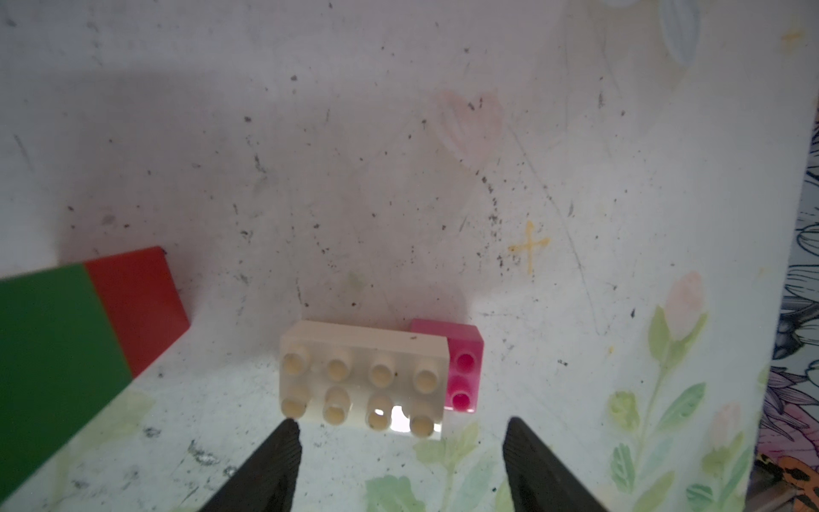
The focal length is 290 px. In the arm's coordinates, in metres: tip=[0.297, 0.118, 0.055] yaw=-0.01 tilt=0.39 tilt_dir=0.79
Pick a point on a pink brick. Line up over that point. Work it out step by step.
Pink brick: at (465, 340)
Going straight down, the gripper lands at: (395, 408)
Error right in the image ≈ 0.033 m
Error up in the image ≈ 0.017 m
Image right, in the arm's axes = (cos(yaw), sin(yaw)) = (cos(-0.01), sin(-0.01)) = (1.000, -0.010)
Image up, in the arm's axes = (-sin(yaw), cos(yaw)) = (0.010, 1.000)
Move = error right × image right + error up × image up = 0.033 × (1.000, -0.010) + 0.017 × (0.010, 1.000) = (0.033, 0.017) m
Goal = tip + move = (0.297, 0.118) + (0.033, 0.017) = (0.330, 0.135) m
Length of the move = √(0.033² + 0.017²) = 0.037 m
Lined up already (within 0.02 m)? 0.037 ≥ 0.02, so no
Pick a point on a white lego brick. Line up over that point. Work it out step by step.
White lego brick: at (362, 377)
Going straight down, the gripper lands at: (395, 408)
Error right in the image ≈ -0.011 m
Error up in the image ≈ 0.010 m
Image right, in the arm's axes = (cos(yaw), sin(yaw)) = (cos(-0.01), sin(-0.01)) = (1.000, -0.010)
Image up, in the arm's axes = (-sin(yaw), cos(yaw)) = (0.010, 1.000)
Move = error right × image right + error up × image up = -0.011 × (1.000, -0.010) + 0.010 × (0.010, 1.000) = (-0.011, 0.010) m
Goal = tip + move = (0.297, 0.118) + (-0.011, 0.010) = (0.286, 0.128) m
Length of the move = √((-0.011)² + 0.010²) = 0.015 m
Lined up already (within 0.02 m)? 0.015 < 0.02, so yes
